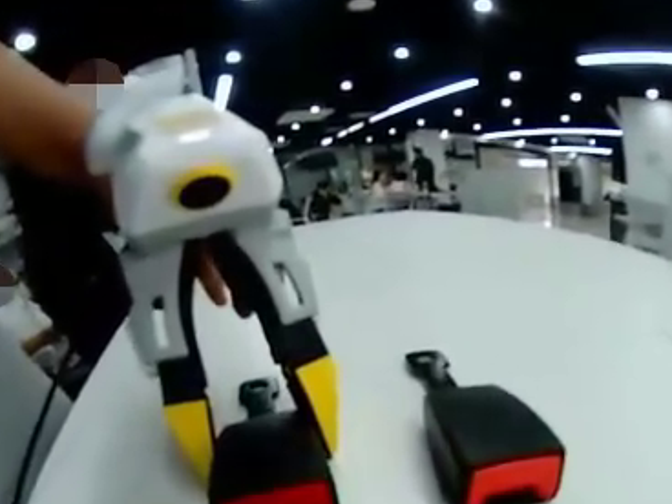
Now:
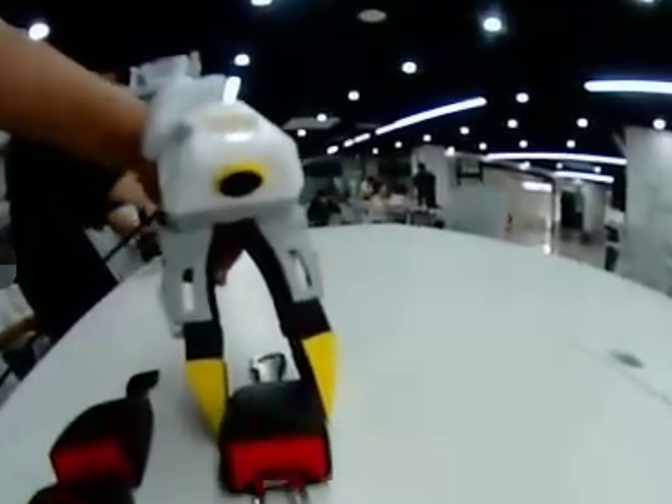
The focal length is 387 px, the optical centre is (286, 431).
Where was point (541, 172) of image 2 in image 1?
[536, 148]
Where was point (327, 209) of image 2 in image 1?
[328, 201]
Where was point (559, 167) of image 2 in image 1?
[554, 142]
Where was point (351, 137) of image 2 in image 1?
[345, 127]
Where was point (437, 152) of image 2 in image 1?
[431, 136]
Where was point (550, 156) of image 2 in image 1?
[545, 131]
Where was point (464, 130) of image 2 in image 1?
[458, 112]
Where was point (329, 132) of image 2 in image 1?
[323, 123]
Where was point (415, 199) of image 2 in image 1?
[416, 184]
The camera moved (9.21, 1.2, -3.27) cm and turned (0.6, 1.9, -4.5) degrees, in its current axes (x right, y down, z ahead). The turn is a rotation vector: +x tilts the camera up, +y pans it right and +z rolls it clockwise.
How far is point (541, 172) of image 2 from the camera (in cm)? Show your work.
Match in image 1: (536, 148)
Lens distortion: too large to triangulate
Estimated depth ≈ 346.8 cm
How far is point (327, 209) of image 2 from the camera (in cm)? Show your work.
Match in image 1: (328, 201)
Lens distortion: too large to triangulate
Estimated depth ≈ 488.0 cm
